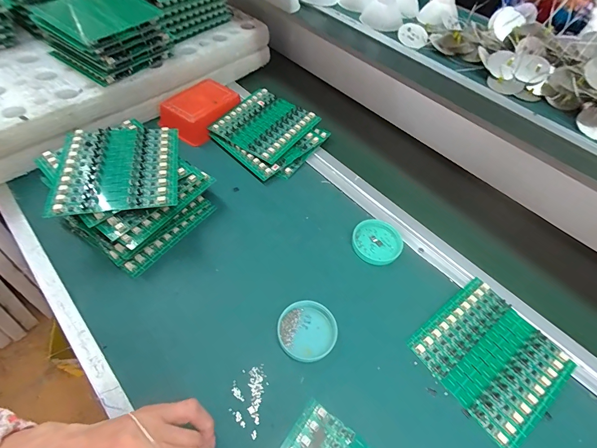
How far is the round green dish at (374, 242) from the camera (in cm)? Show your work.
Opposite edges: (351, 242), (403, 242)
Actual size ≈ 7.1 cm
Size in pixels = 403 - 351 = 52 px
Focal length ≈ 330 px
Depth = focal length · actual size / size in pixels = 330 · 7.1 / 52 = 45.1 cm
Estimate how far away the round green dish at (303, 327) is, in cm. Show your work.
Opposite edges: (307, 300), (307, 363)
Actual size ≈ 7.0 cm
Size in pixels = 363 - 300 = 63 px
Depth = focal length · actual size / size in pixels = 330 · 7.0 / 63 = 36.7 cm
